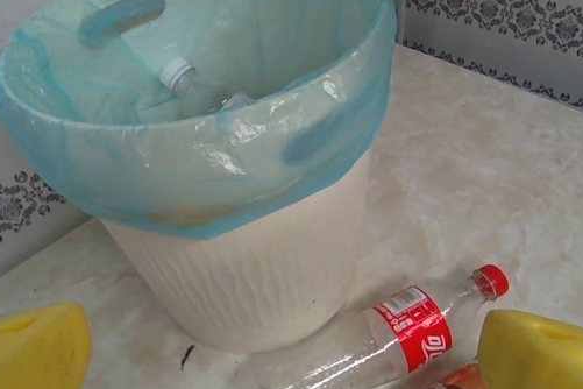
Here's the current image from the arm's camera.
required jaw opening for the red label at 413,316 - 43 mm.
